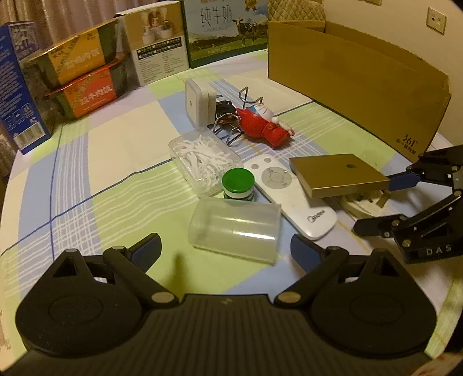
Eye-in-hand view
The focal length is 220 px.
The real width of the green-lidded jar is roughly 3 centimeters.
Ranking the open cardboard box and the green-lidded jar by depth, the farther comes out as the open cardboard box.
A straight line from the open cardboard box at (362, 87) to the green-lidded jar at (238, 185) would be 25 centimeters long.
